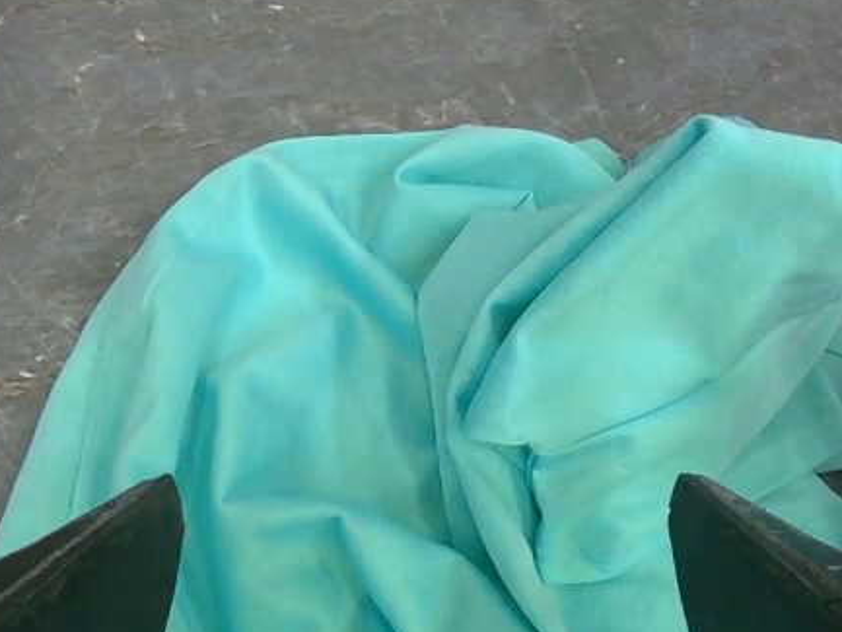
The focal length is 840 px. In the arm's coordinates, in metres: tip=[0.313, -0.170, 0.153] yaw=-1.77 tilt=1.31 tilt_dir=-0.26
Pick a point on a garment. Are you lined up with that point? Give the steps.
Garment: at (450, 329)
Spot straight below the gripper: (337, 615)
Gap right in the image ≈ 0.032 m
Gap up in the image ≈ 0.093 m
Image right, in the arm's axes = (cos(yaw), sin(yaw)) = (cos(-1.77), sin(-1.77)) = (-0.198, -0.980)
Image up, in the arm's axes = (-sin(yaw), cos(yaw)) = (0.980, -0.198)
Move = gap right · image right + gap up · image up = 0.032 · (-0.198, -0.980) + 0.093 · (0.980, -0.198) = (0.085, -0.050) m
Goal = tip + move = (0.313, -0.170) + (0.085, -0.050) = (0.398, -0.220) m
Length of the move = √(0.085² + (-0.050)²) = 0.099 m
Lined up (within 0.02 m)? 0.099 ≥ 0.02, so no
